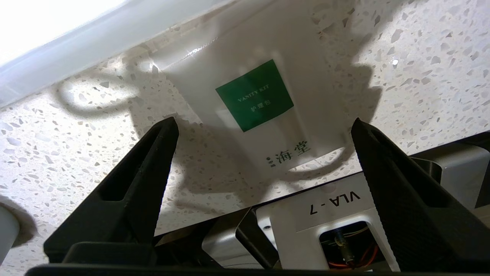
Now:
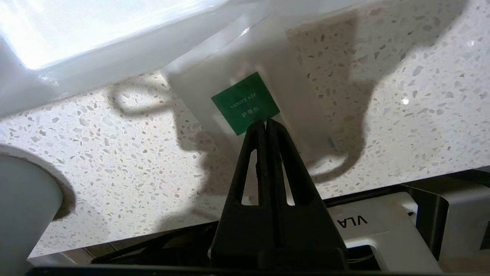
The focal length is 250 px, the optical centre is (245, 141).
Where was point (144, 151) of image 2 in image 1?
[96, 163]
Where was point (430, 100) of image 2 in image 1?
[414, 69]
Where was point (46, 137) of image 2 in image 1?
out of view
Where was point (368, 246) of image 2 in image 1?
[363, 222]
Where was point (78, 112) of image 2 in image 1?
[2, 131]
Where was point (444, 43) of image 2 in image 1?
out of view
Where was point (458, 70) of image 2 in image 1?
[444, 30]
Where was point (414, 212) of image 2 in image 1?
hidden
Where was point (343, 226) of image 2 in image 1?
[336, 204]
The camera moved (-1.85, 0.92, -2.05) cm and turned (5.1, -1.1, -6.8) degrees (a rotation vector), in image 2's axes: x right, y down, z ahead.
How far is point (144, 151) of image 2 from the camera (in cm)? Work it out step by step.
Same point in image 1: (96, 163)
Lens distortion: small
Corrected for the turn = (96, 163) rotated by (-5.1, 1.1, 6.8) degrees = (98, 168)
Shift in x = 98 - 144 = -46 px
Pixels from centre = 98 - 245 = -147 px
Depth = (focal length * move right - pixels from centre * move ahead) / shift = (250 * (-1.85) - (-147) * (-2.05)) / (-46) = (-462.5 - 301.35) / (-46) = -763.85 / (-46) = 16.6 cm
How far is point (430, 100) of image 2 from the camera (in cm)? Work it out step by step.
Same point in image 1: (414, 69)
Lens distortion: small
Corrected for the turn = (414, 69) rotated by (-5.1, 1.1, 6.8) degrees = (424, 112)
Shift in y = 112 - 100 = 12 px
Pixels from centre = 112 - 141 = -29 px
Depth = (focal length * move down - pixels from centre * move ahead) / shift = (250 * 0.92 - (-29) * (-2.05)) / 12 = (230 - 59.45) / 12 = 170.55 / 12 = 14.2 cm
